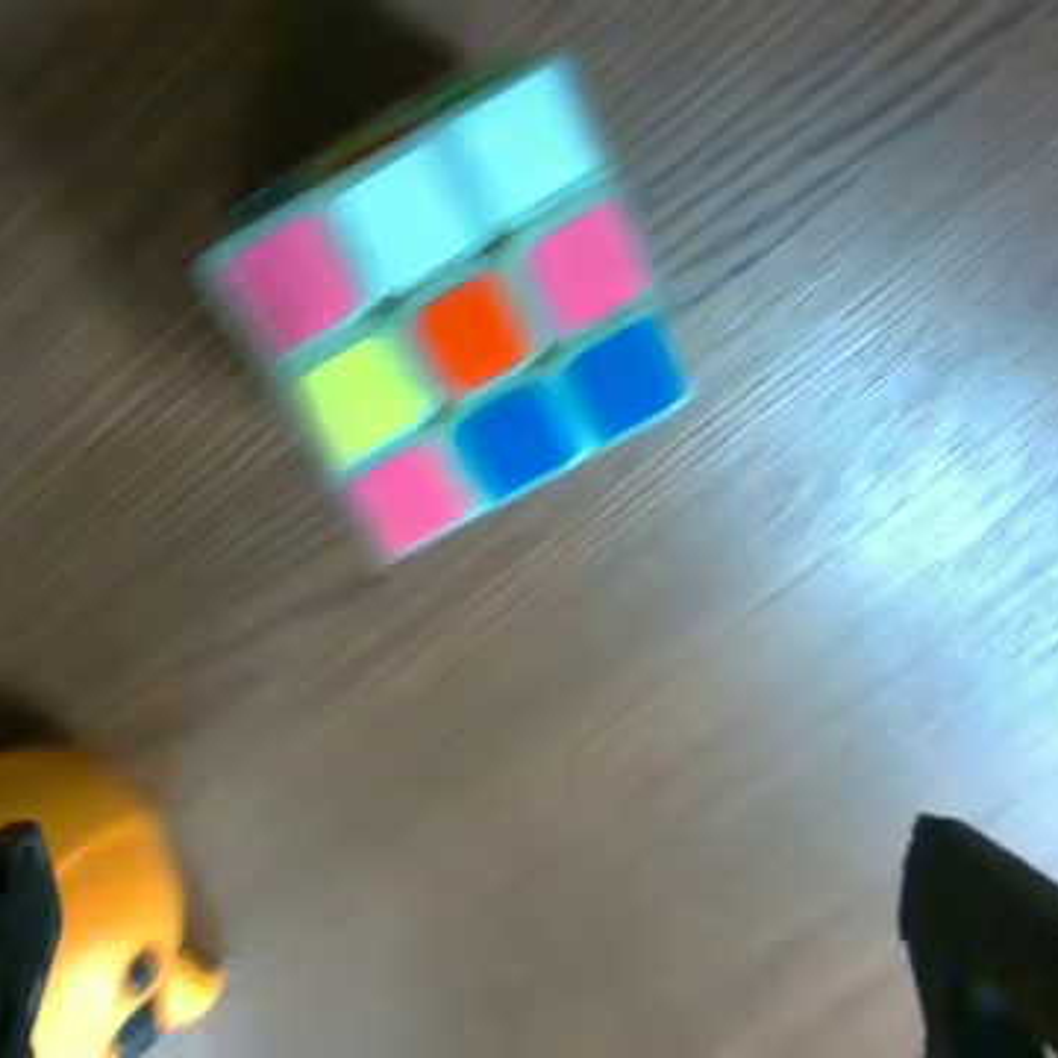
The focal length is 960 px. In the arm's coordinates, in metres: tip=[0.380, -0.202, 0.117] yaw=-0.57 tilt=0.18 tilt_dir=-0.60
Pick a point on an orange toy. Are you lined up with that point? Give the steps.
Orange toy: pixel (127, 985)
Going straight down, the gripper lands at: (384, 570)
Gap right in the image ≈ -0.053 m
Gap up in the image ≈ -0.093 m
Image right, in the arm's axes = (cos(yaw), sin(yaw)) = (cos(-0.57), sin(-0.57)) = (0.842, -0.540)
Image up, in the arm's axes = (-sin(yaw), cos(yaw)) = (0.540, 0.842)
Move = gap right · image right + gap up · image up = -0.053 · (0.842, -0.540) + (-0.093) · (0.540, 0.842) = (-0.095, -0.050) m
Goal = tip + move = (0.380, -0.202) + (-0.095, -0.050) = (0.285, -0.252) m
Distance to move = √((-0.095)² + (-0.050)²) = 0.107 m
Lined up (within 0.02 m)? 0.107 ≥ 0.02, so no
